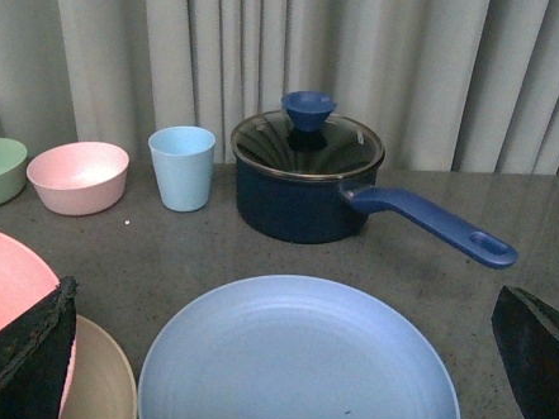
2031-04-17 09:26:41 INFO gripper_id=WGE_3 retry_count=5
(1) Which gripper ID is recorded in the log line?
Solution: The gripper ID in the log line is WGE_3.
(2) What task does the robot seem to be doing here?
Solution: Handling or arranging dishes
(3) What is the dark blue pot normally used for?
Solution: Cooking food
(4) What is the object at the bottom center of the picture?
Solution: It is a light blue plate.
(5) What's the distance from my viewpoint to the light blue plate seen at column 299, row 384? Answer in a sentence.
Solution: The camera is 0.391 m from the light blue plate seen at column 299, row 384.
